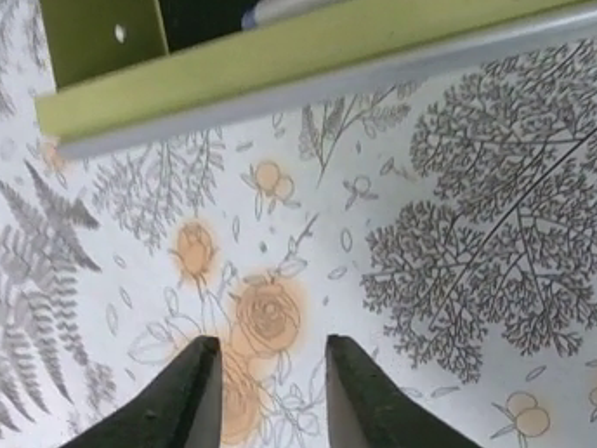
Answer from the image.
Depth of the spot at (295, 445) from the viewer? 0.280 m
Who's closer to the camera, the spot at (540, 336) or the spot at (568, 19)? The spot at (568, 19)
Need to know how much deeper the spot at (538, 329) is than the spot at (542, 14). 0.077 m
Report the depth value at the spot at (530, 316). 0.232 m
